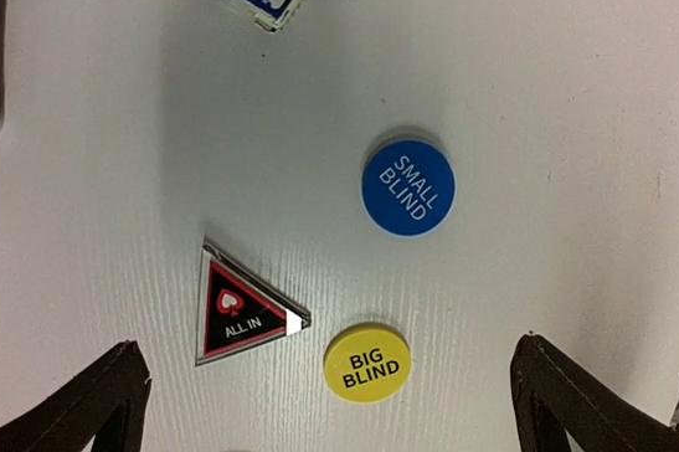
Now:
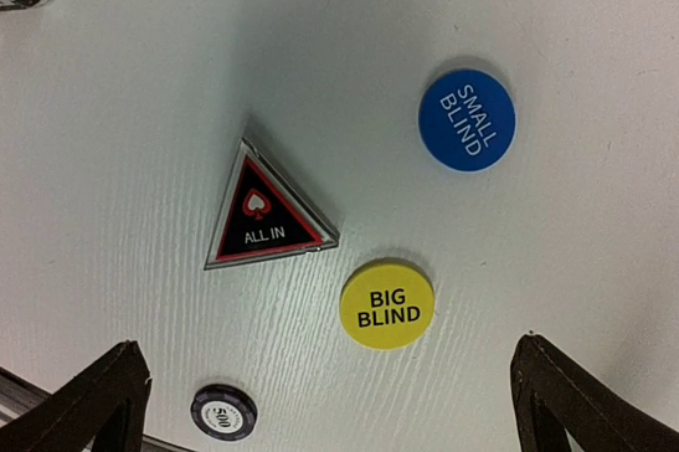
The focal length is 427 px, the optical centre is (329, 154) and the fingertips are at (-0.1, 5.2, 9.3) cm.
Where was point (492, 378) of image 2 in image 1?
[480, 403]
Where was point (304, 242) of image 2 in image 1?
[280, 326]
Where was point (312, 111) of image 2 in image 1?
[262, 208]
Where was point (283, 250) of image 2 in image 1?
[263, 336]
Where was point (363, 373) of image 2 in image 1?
[359, 424]
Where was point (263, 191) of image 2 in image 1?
[233, 290]
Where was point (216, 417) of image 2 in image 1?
out of view
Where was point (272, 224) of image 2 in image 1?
[247, 316]
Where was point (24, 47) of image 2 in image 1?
out of view
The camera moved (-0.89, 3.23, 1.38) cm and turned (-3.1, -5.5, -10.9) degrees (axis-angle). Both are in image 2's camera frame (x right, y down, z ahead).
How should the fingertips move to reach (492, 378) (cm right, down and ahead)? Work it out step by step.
Same point in image 1: (480, 403)
Lens distortion: too large to triangulate
Estimated depth ≈ 21.7 cm
Right of the camera ≈ 9.6 cm
Down from the camera ≈ 13.2 cm
Offset = (right, down, depth) - fingertips = (9.6, 13.2, 21.7) - (-0.1, 5.2, 9.3) = (9.7, 8.0, 12.4) cm
If I closed now, would that point be between the fingertips? no
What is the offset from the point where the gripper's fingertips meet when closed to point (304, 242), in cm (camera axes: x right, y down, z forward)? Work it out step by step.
Same point in image 1: (280, 326)
Lens distortion: too large to triangulate
Estimated depth ≈ 20.6 cm
Right of the camera = (x - centre x) × depth / focal length = (304 - 329) × 20.6 / 427 = -1.2 cm
Down from the camera = (y - centre y) × depth / focal length = (242 - 154) × 20.6 / 427 = 4.2 cm
Offset = (right, down, depth) - fingertips = (-1.2, 4.2, 20.6) - (-0.1, 5.2, 9.3) = (-1.1, -1.0, 11.3) cm
If I closed now, would that point be between the fingertips? no
